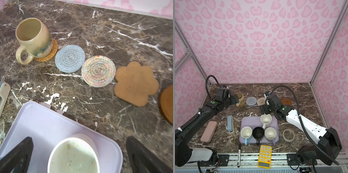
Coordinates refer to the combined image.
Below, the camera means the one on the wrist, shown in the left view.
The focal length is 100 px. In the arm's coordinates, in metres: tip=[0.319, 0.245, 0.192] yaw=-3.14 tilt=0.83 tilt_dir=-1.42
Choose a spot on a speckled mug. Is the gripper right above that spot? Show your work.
Speckled mug: at (72, 155)
Spot straight below the gripper: (88, 130)
Error right in the image ≈ -0.042 m
Error up in the image ≈ -0.056 m
Image right, in the arm's axes = (cos(yaw), sin(yaw)) = (cos(-3.14), sin(-3.14)) = (-1.000, -0.002)
Image up, in the arm's axes = (-sin(yaw), cos(yaw)) = (0.002, -1.000)
Move = error right · image right + error up · image up = -0.042 · (-1.000, -0.002) + (-0.056) · (0.002, -1.000) = (0.042, 0.056) m
New position = tip + move = (0.319, 0.245) + (0.042, 0.056) = (0.361, 0.301) m
Length of the move = √(0.042² + 0.056²) = 0.070 m
Lined up (within 0.02 m)? 0.070 ≥ 0.02, so no
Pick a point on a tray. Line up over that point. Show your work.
Tray: at (37, 120)
Spot straight below the gripper: (88, 130)
Error right in the image ≈ -0.154 m
Error up in the image ≈ 0.027 m
Image right, in the arm's axes = (cos(yaw), sin(yaw)) = (cos(-3.14), sin(-3.14)) = (-1.000, -0.002)
Image up, in the arm's axes = (-sin(yaw), cos(yaw)) = (0.002, -1.000)
Move = error right · image right + error up · image up = -0.154 · (-1.000, -0.002) + 0.027 · (0.002, -1.000) = (0.154, -0.027) m
New position = tip + move = (0.319, 0.245) + (0.154, -0.027) = (0.473, 0.218) m
Length of the move = √(0.154² + (-0.027)²) = 0.156 m
Already lined up (within 0.02 m)? 0.156 ≥ 0.02, so no
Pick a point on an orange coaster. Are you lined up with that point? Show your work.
Orange coaster: at (53, 50)
Spot straight below the gripper: (88, 130)
Error right in the image ≈ -0.123 m
Error up in the image ≈ 0.256 m
Image right, in the arm's axes = (cos(yaw), sin(yaw)) = (cos(-3.14), sin(-3.14)) = (-1.000, -0.002)
Image up, in the arm's axes = (-sin(yaw), cos(yaw)) = (0.002, -1.000)
Move = error right · image right + error up · image up = -0.123 · (-1.000, -0.002) + 0.256 · (0.002, -1.000) = (0.124, -0.256) m
New position = tip + move = (0.319, 0.245) + (0.124, -0.256) = (0.443, -0.011) m
Length of the move = √(0.124² + (-0.256)²) = 0.284 m
Lined up (within 0.02 m)? 0.284 ≥ 0.02, so no
